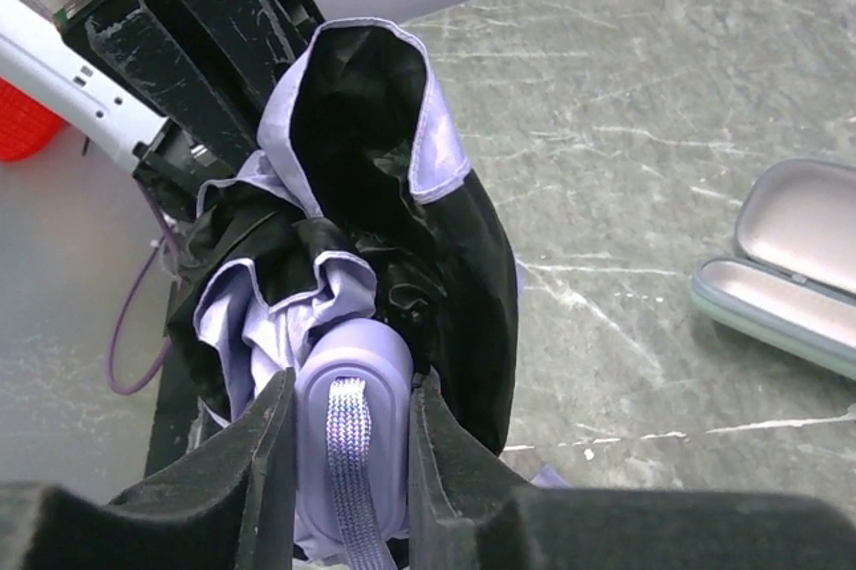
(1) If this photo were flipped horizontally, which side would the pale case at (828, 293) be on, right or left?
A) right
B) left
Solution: B
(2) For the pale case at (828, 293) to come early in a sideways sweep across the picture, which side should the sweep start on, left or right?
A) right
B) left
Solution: A
